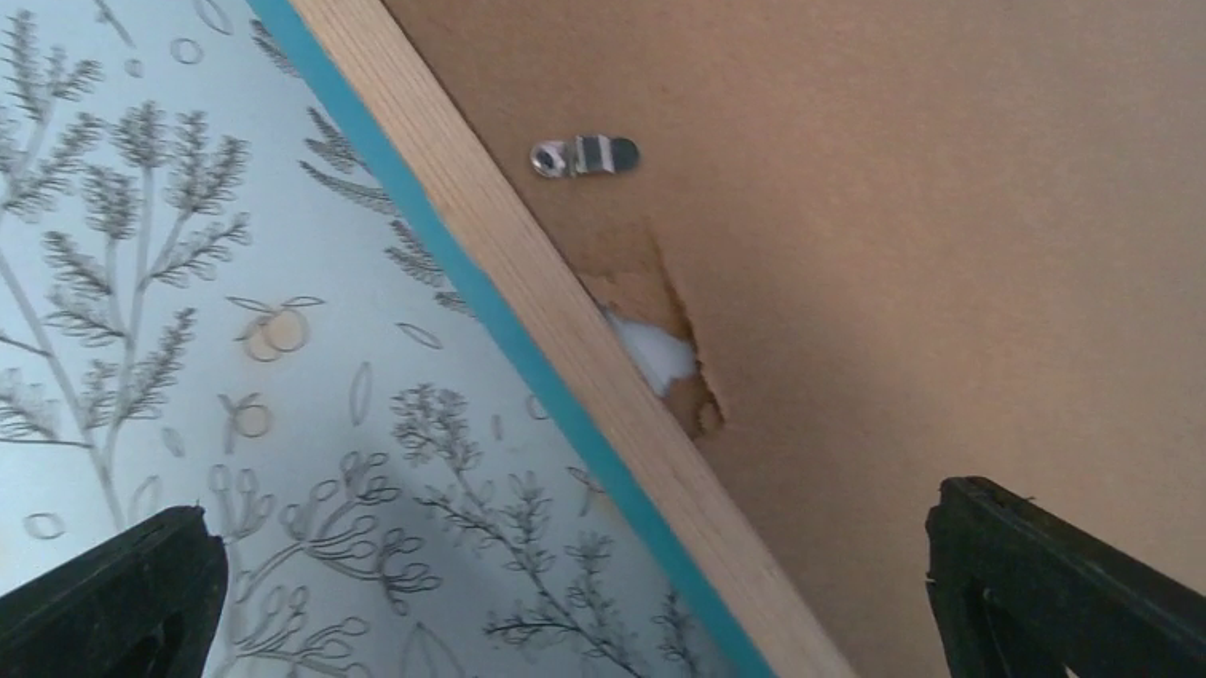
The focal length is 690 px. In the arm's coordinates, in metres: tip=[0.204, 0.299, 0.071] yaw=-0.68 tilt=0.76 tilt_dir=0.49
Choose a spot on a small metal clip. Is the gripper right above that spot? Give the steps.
Small metal clip: at (587, 155)
Where the gripper would land: (454, 518)
Offset right in the image ≈ 0.029 m
Offset up in the image ≈ 0.087 m
Image right, in the arm's axes = (cos(yaw), sin(yaw)) = (cos(-0.68), sin(-0.68)) = (0.778, -0.629)
Image up, in the arm's axes = (-sin(yaw), cos(yaw)) = (0.629, 0.778)
Move = offset right · image right + offset up · image up = 0.029 · (0.778, -0.629) + 0.087 · (0.629, 0.778) = (0.077, 0.049) m
New position = tip + move = (0.204, 0.299) + (0.077, 0.049) = (0.281, 0.348) m
Length of the move = √(0.077² + 0.049²) = 0.091 m
Lined up (within 0.02 m)? 0.091 ≥ 0.02, so no
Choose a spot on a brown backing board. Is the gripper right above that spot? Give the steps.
Brown backing board: at (903, 86)
Where the gripper would land: (454, 518)
Offset right in the image ≈ 0.130 m
Offset up in the image ≈ 0.122 m
Image right, in the arm's axes = (cos(yaw), sin(yaw)) = (cos(-0.68), sin(-0.68)) = (0.778, -0.629)
Image up, in the arm's axes = (-sin(yaw), cos(yaw)) = (0.629, 0.778)
Move = offset right · image right + offset up · image up = 0.130 · (0.778, -0.629) + 0.122 · (0.629, 0.778) = (0.178, 0.013) m
New position = tip + move = (0.204, 0.299) + (0.178, 0.013) = (0.382, 0.312) m
Length of the move = √(0.178² + 0.013²) = 0.178 m
Lined up (within 0.02 m)? 0.178 ≥ 0.02, so no
